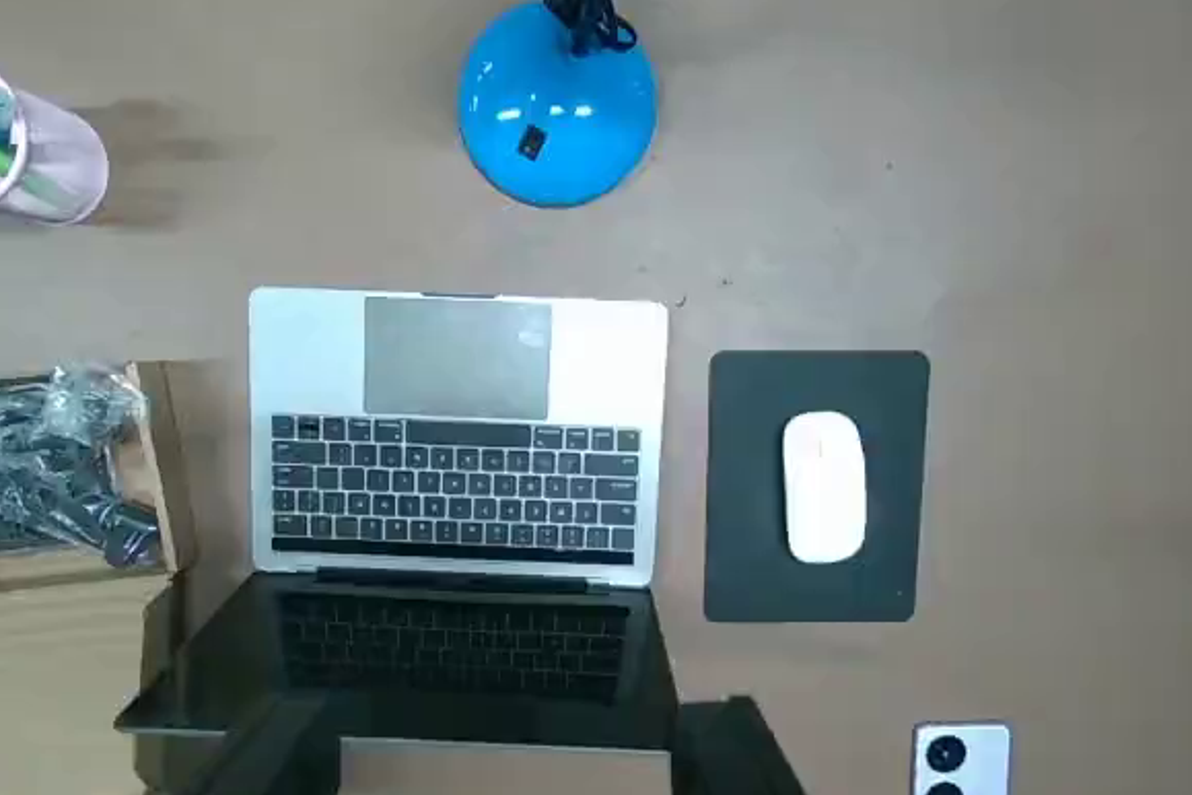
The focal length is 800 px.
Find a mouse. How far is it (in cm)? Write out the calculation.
Pixel: (824, 487)
Endpoints: (824, 412), (824, 563)
Apparent span = 563 - 412 = 151 px
True span: about 11.2 cm
Distance = focal length * true span / apparent span = 800 * 11.2 / 151 = 59.3 cm
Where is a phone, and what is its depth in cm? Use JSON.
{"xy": [960, 787], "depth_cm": 63.3}
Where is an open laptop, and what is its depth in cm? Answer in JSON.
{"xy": [460, 478], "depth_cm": 59.6}
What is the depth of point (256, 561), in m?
0.607
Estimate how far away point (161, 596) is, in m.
0.566
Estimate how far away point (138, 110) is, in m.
0.565
